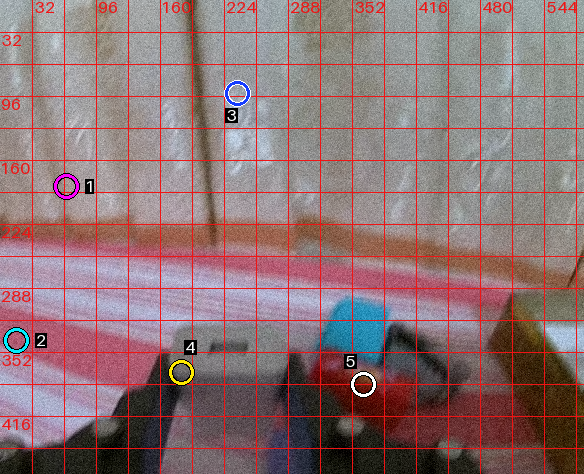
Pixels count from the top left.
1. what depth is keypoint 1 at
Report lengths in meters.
0.337 meters
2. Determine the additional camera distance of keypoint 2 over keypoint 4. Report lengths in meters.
0.104 meters
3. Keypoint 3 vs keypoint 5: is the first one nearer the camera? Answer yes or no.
No
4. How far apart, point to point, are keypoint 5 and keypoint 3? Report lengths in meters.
0.254 meters
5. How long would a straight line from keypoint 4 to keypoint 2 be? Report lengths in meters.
0.219 meters
